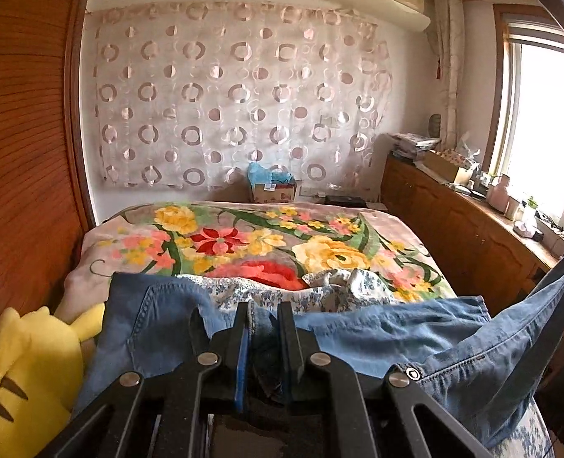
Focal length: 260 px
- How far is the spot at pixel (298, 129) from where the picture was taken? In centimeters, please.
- 173.3 centimeters.
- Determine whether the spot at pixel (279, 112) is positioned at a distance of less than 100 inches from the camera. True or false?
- True.
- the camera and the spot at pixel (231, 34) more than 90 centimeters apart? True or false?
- True.
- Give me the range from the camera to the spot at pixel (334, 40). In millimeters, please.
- About 1439 millimeters.
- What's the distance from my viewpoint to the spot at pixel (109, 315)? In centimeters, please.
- Estimated at 24.6 centimeters.
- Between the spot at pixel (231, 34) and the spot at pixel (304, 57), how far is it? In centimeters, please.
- Somewhere around 51.1 centimeters.
